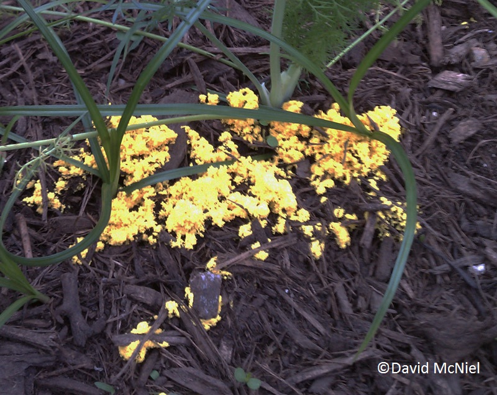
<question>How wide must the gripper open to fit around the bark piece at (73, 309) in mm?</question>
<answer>20</answer>
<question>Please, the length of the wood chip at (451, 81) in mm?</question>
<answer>42</answer>
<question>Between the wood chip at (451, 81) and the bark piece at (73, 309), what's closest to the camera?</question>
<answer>bark piece</answer>
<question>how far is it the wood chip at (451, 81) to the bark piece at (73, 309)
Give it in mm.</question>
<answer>401</answer>
